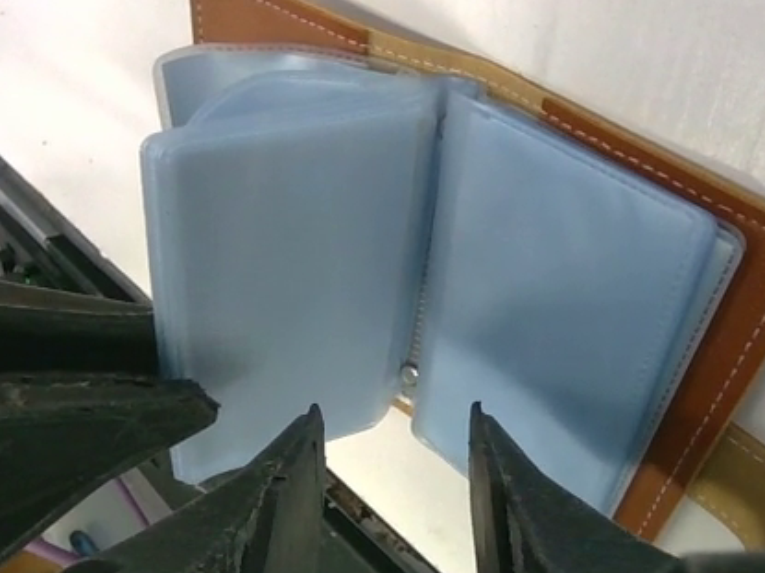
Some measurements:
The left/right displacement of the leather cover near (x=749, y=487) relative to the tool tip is 7 centimeters right.
